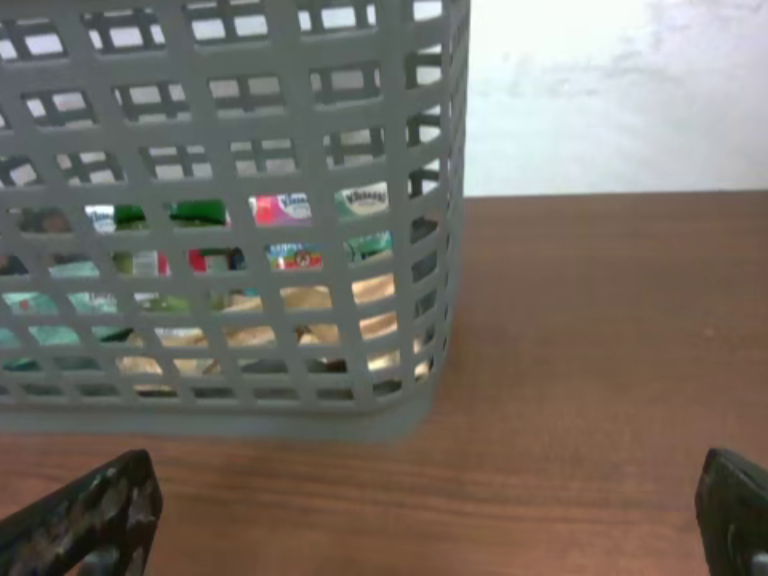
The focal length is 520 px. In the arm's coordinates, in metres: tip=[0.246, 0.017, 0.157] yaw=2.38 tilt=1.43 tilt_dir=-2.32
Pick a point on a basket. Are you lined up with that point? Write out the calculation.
Basket: pixel (306, 311)
Where the gripper would land if lowered straight down: below the picture
Gap right in the picture ≈ -0.065 m
Gap up in the picture ≈ 0.137 m
Picture right, in the arm's axes = (cos(yaw), sin(yaw)) = (cos(2.38), sin(2.38)) = (-0.724, 0.690)
Picture up, in the arm's axes = (-sin(yaw), cos(yaw)) = (-0.690, -0.724)
Move = gap right · picture right + gap up · picture up = -0.065 · (-0.724, 0.690) + 0.137 · (-0.690, -0.724) = (-0.047, -0.144) m
Goal = tip + move = (0.246, 0.017) + (-0.047, -0.144) = (0.199, -0.127) m
Length of the move = √((-0.047)² + (-0.144)²) = 0.151 m
Lined up (within 0.02 m)? 0.151 ≥ 0.02, so no
